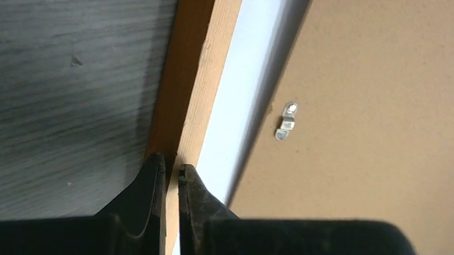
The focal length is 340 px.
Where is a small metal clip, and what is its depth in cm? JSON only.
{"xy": [287, 124], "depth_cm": 17.7}
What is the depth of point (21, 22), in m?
0.102
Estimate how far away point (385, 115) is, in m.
0.191
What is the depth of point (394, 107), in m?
0.190
